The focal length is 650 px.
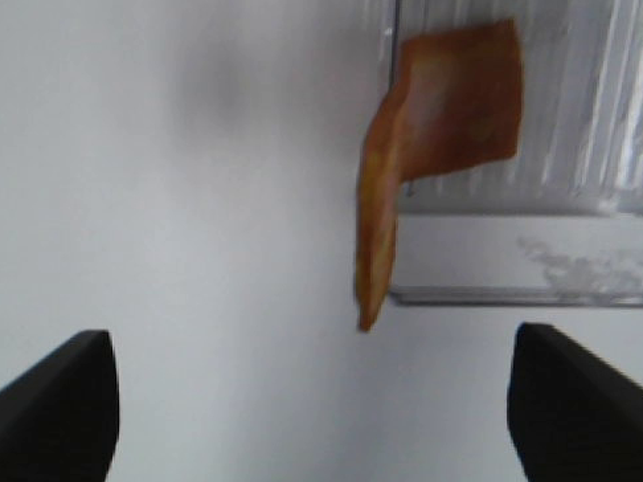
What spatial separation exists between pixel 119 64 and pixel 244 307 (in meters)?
0.093

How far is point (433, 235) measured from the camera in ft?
0.746

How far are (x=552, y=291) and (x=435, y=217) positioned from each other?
5.2 cm

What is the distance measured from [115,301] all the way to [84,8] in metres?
0.099

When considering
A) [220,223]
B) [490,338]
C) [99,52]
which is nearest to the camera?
[99,52]

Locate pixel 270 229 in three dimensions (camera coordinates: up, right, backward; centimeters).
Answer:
(0.4, -1.8, -22.4)

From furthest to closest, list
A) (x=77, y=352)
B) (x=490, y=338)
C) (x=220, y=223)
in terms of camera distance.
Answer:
(x=490, y=338) > (x=220, y=223) > (x=77, y=352)

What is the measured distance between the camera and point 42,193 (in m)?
0.217

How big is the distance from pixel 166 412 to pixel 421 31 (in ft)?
0.544

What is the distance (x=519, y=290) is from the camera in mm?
237

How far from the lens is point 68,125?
0.682 feet

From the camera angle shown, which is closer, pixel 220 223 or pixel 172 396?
pixel 220 223

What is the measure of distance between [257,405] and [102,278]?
7.5 centimetres

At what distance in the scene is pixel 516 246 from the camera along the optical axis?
23.0 cm

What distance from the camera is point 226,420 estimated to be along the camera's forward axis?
9.99 inches

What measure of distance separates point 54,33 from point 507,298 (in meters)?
0.175

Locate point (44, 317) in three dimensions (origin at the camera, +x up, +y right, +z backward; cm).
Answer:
(-2.7, -9.9, -23.4)

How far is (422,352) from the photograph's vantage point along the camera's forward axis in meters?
0.245

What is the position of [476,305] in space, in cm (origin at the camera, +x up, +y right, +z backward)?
(-2.3, 5.6, -23.9)

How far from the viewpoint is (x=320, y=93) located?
0.207 metres

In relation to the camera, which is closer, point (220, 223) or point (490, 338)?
point (220, 223)

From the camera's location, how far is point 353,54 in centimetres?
20.2
